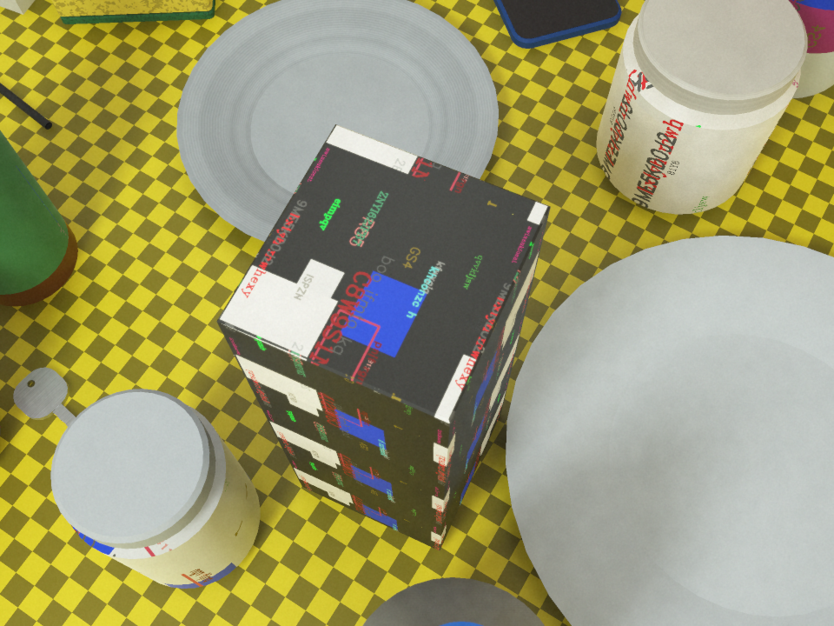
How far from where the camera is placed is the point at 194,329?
483mm

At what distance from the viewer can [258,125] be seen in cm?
53.2

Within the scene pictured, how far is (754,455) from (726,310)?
0.252ft

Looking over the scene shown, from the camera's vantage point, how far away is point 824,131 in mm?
531

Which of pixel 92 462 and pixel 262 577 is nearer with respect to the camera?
pixel 92 462

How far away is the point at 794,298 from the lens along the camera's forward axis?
1.558 feet

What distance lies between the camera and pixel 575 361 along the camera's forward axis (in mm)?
460

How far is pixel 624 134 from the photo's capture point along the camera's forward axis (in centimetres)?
47.3

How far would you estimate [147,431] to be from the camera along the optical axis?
13.66 inches

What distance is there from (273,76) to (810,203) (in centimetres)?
32.1

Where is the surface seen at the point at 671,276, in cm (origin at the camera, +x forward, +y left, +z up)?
(47.8, -13.5, 2.0)

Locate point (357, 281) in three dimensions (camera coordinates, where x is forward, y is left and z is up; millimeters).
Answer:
(268, 18, 9)

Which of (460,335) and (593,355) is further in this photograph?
(593,355)

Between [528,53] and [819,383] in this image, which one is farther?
[528,53]

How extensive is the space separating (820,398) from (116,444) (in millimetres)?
339

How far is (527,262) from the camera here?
11.00 inches

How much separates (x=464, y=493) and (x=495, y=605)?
0.169 meters

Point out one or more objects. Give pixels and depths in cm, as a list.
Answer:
- jar [155, 489]: 33.8 cm
- key [43, 396]: 46.5 cm
